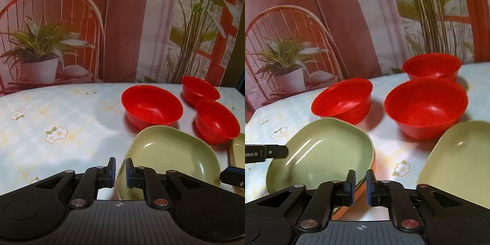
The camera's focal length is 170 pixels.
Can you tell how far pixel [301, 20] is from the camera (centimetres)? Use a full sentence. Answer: Pixel [301, 20] is at a depth of 43.2 cm.
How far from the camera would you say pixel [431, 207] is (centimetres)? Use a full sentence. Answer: From the viewpoint of this photo, pixel [431, 207] is 6.4 cm away.
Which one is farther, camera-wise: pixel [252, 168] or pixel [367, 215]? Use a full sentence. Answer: Between pixel [252, 168] and pixel [367, 215], the object deeper in the scene is pixel [252, 168].
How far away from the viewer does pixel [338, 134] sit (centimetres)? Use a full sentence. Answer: From the viewpoint of this photo, pixel [338, 134] is 26.0 cm away.
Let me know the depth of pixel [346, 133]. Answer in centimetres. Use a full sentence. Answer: From the lens, pixel [346, 133] is about 24.9 cm away.
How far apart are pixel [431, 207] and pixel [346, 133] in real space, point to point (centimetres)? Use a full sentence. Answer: The actual distance between pixel [431, 207] and pixel [346, 133] is close to 19.6 cm.
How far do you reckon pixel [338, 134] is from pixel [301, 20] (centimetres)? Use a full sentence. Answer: Measured point to point, pixel [338, 134] and pixel [301, 20] are 40.5 cm apart.
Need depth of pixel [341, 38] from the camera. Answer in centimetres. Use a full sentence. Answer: The distance from the camera to pixel [341, 38] is 46.7 cm.
